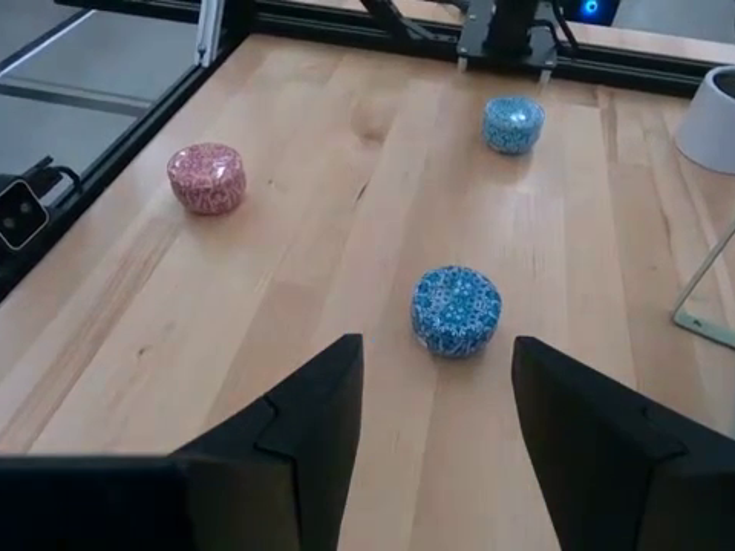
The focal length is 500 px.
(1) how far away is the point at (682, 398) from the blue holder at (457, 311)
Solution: 0.171 m.
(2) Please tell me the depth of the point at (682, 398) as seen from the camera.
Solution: 0.332 m.
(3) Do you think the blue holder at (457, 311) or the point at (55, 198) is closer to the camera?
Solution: The blue holder at (457, 311).
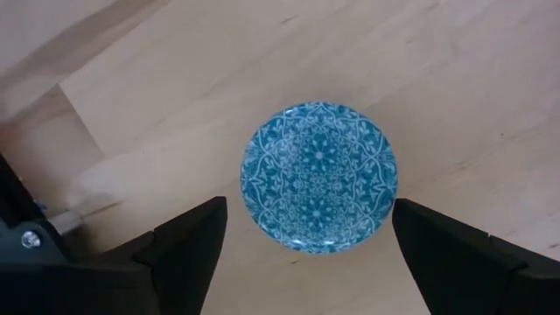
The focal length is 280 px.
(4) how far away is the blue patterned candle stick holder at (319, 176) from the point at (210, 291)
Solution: 0.113 m.
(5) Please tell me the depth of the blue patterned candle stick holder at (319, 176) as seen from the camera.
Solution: 0.111 m.
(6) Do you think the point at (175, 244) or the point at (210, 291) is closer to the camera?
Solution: The point at (175, 244).
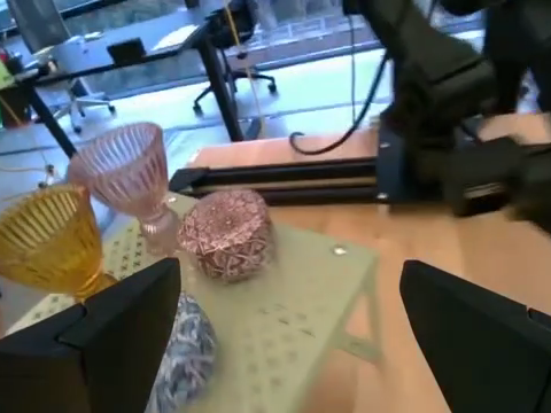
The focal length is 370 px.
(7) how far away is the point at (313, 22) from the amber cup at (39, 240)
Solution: 3.130 m.
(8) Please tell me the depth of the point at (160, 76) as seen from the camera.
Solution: 3.297 m.
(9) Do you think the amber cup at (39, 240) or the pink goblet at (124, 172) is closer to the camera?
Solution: The amber cup.
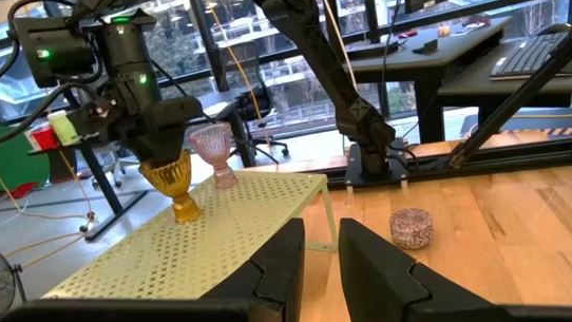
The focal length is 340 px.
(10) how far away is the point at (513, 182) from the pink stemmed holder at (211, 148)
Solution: 0.524 m.
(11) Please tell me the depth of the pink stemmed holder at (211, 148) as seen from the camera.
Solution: 0.498 m.
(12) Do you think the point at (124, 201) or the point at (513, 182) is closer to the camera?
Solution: The point at (513, 182).
